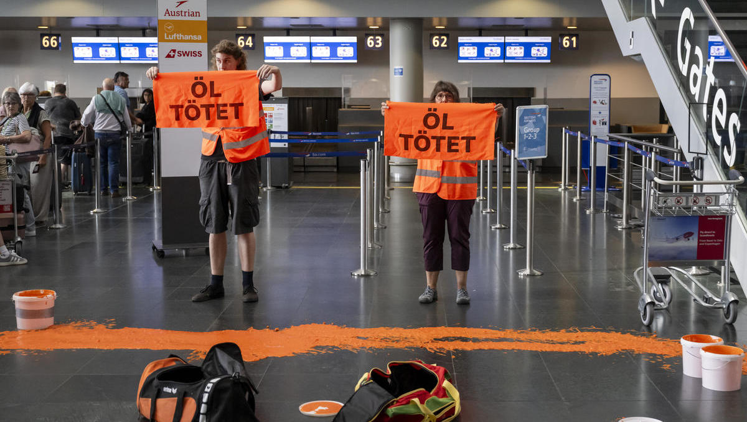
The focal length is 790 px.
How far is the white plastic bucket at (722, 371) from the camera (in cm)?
435.9
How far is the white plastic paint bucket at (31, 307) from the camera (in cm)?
560.2
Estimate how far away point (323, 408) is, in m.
4.105
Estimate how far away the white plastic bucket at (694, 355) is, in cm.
459.8
